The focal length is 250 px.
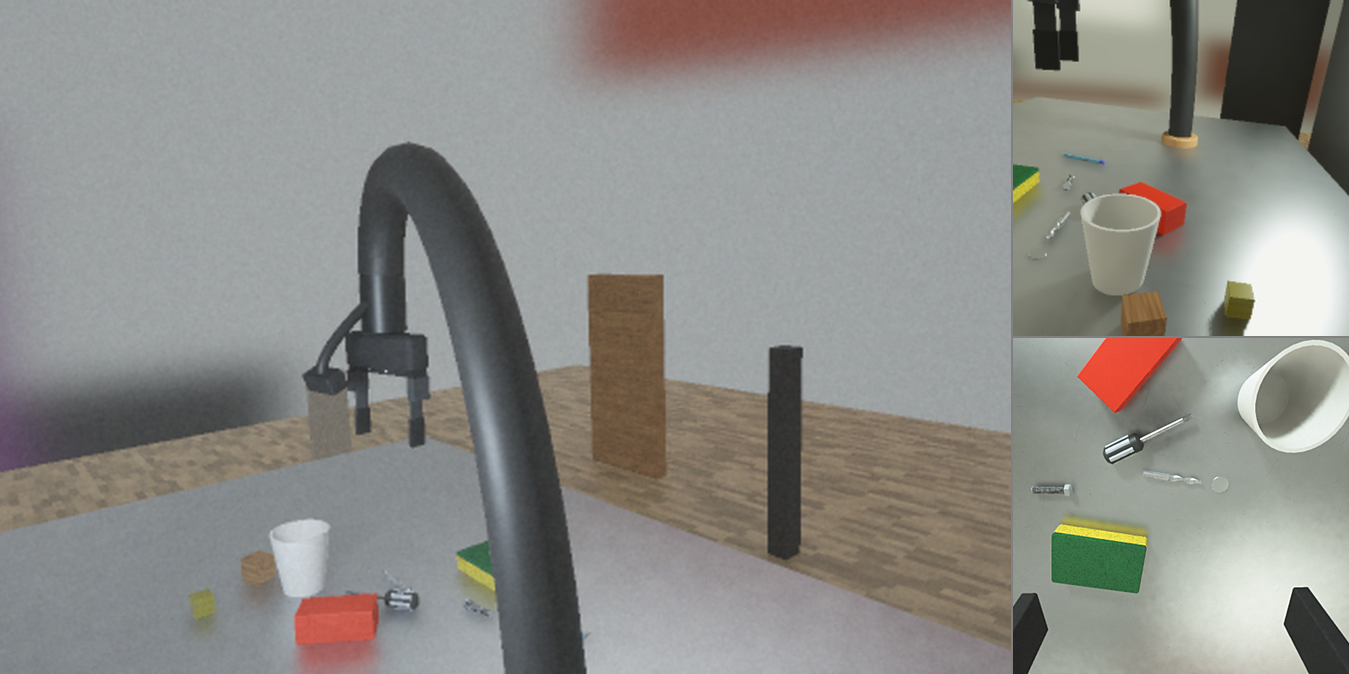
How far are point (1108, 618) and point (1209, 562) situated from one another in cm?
17.8

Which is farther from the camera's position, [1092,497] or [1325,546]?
[1325,546]

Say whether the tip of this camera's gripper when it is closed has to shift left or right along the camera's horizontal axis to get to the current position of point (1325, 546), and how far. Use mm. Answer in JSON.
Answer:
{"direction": "right", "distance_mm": 195}

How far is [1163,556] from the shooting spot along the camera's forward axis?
334 mm

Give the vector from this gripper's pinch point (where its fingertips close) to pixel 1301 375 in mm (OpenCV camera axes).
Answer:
(113, -158, 125)

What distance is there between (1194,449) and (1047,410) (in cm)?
15.9

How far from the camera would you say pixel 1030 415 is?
25.3 cm

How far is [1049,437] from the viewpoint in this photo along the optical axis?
26.3cm

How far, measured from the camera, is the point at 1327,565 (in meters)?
0.356

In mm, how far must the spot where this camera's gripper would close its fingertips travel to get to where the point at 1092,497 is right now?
220

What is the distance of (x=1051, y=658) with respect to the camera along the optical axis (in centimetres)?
40.1

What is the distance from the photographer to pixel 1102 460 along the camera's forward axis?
27.7 centimetres

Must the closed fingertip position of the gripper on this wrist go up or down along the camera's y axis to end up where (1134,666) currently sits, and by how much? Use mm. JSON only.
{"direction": "down", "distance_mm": 228}

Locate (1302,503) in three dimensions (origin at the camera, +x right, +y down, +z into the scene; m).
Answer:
(0.146, -0.003, 0.315)

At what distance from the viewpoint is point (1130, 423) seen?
0.264 m

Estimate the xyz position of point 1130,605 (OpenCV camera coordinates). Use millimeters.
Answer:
(-74, 147, 365)

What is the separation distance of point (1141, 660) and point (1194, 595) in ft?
0.528

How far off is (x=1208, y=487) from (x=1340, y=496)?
160 millimetres

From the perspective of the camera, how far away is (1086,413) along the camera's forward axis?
256mm

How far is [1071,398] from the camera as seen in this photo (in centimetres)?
25.0

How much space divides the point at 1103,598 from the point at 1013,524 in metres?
0.157

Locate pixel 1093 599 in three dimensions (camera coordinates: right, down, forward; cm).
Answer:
(-12.7, 13.5, 35.6)

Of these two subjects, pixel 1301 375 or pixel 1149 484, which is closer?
pixel 1301 375

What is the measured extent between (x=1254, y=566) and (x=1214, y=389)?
229mm

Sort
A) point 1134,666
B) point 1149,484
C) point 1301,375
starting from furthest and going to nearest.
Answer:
point 1134,666, point 1149,484, point 1301,375

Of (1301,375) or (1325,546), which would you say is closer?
(1301,375)

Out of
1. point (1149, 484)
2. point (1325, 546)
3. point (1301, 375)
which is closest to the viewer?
point (1301, 375)
